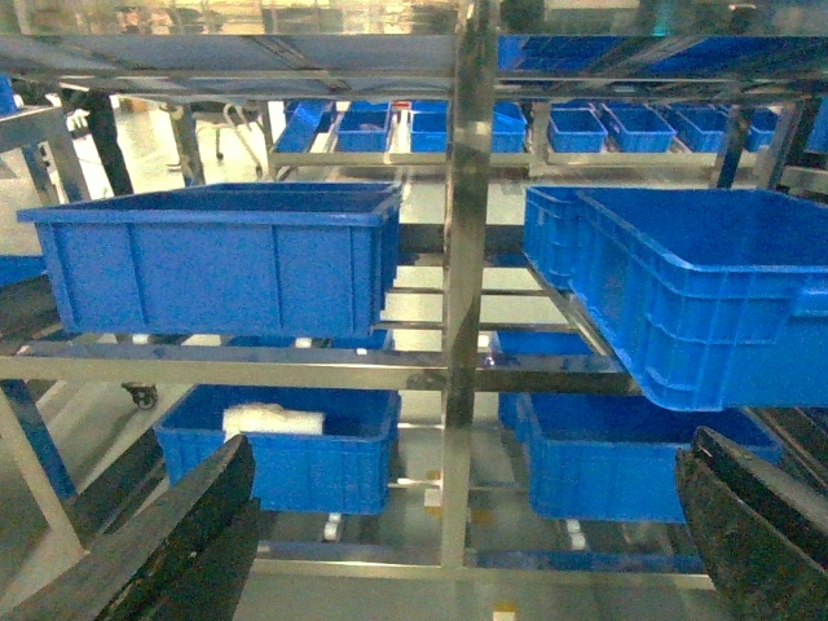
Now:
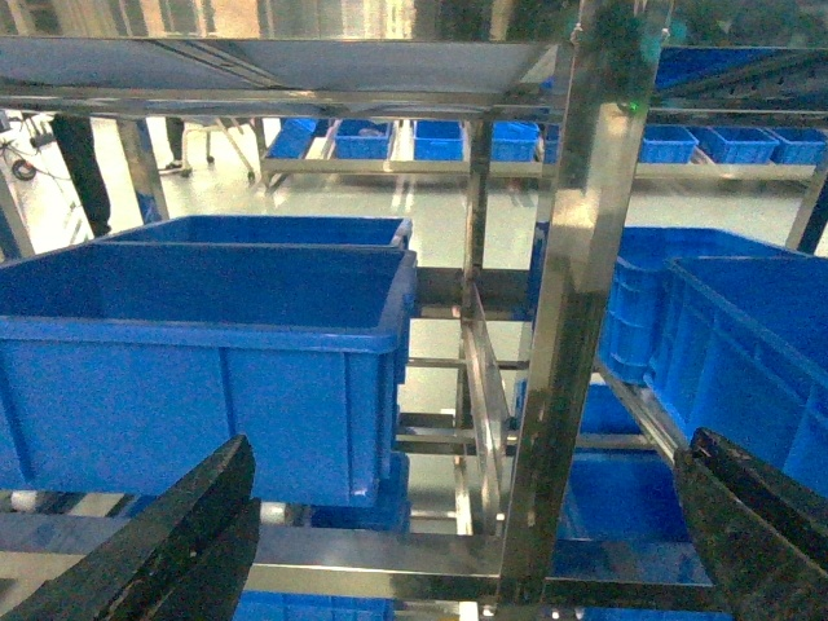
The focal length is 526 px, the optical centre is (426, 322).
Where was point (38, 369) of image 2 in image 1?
[156, 244]
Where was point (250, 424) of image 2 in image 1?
[289, 279]
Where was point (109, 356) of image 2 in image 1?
[202, 233]
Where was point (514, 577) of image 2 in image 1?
[456, 367]
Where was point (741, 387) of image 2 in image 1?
[609, 257]
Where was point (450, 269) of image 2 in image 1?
[434, 225]
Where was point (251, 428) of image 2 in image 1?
[290, 282]
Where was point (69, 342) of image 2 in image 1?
[177, 224]
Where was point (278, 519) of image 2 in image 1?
[307, 346]
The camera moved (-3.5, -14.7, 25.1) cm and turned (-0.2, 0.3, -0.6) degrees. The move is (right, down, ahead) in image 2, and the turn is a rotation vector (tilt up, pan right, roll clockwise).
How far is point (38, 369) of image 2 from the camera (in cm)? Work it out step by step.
Same point in image 1: (156, 244)
Lens distortion: small
Without the rotation = (156, 244) rotated by (0.2, -0.3, 0.6) degrees = (153, 239)
Shift in y = 239 − 369 = -130 px
Pixels from centre = 239 − 322 = -83 px
Depth = (focal length × move down − pixels from centre × move ahead) / shift = (526 × (-14.7) − (-83) × 25.1) / (-130) = (-7732.2 − (-2083.3)) / (-130) = -5648.9 / (-130) = 43.5 cm
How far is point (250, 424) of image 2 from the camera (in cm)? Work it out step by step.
Same point in image 1: (289, 279)
Lens distortion: small
Without the rotation = (289, 279) rotated by (0.2, -0.3, 0.6) degrees = (286, 276)
Shift in y = 276 − 424 = -148 px
Pixels from centre = 276 − 322 = -46 px
Depth = (focal length × move down − pixels from centre × move ahead) / shift = (526 × (-14.7) − (-46) × 25.1) / (-148) = (-7732.2 − (-1154.6)) / (-148) = -6577.6 / (-148) = 44.4 cm
